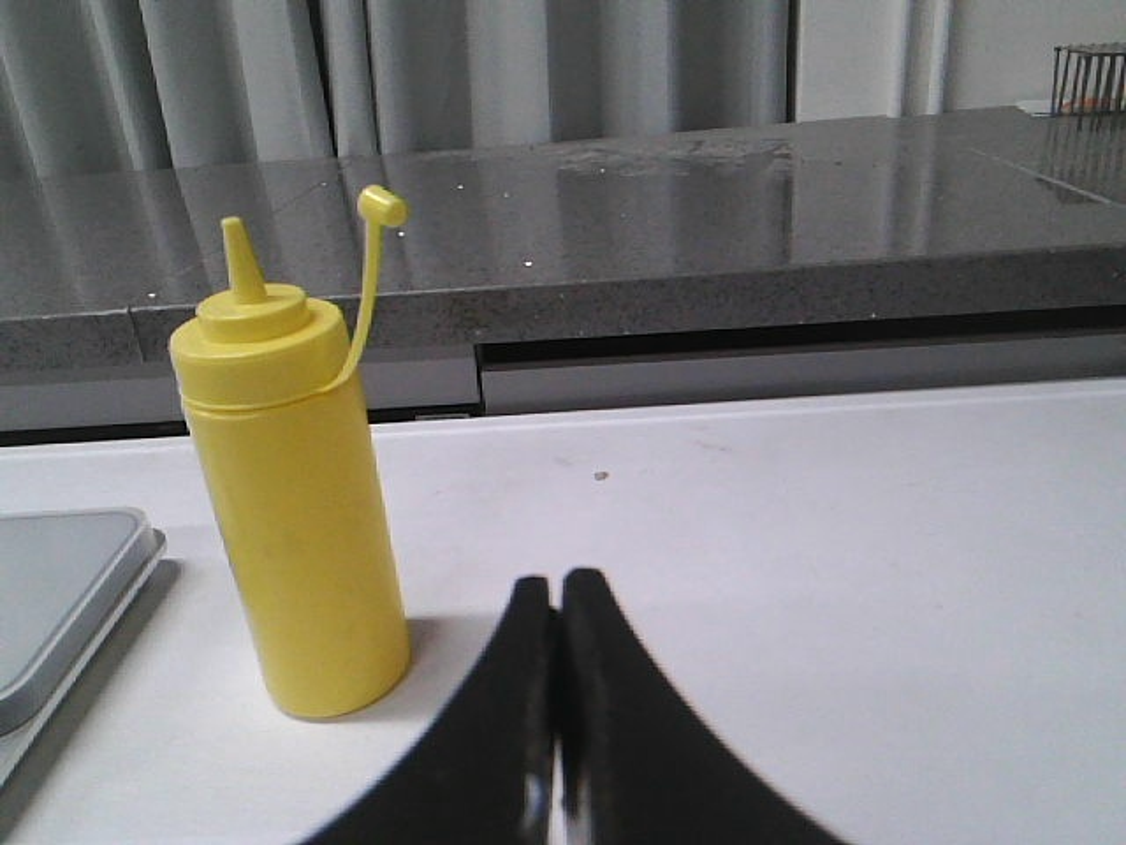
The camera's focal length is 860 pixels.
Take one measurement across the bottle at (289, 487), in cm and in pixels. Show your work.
Actual size ~ 17.8 cm
Opposite edges: (288, 286), (292, 716)
Size in pixels = sqrt((292 - 288)**2 + (716 - 286)**2) = 430 px
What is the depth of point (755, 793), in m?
0.067
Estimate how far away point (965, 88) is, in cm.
108.1
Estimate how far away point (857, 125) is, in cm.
102.7
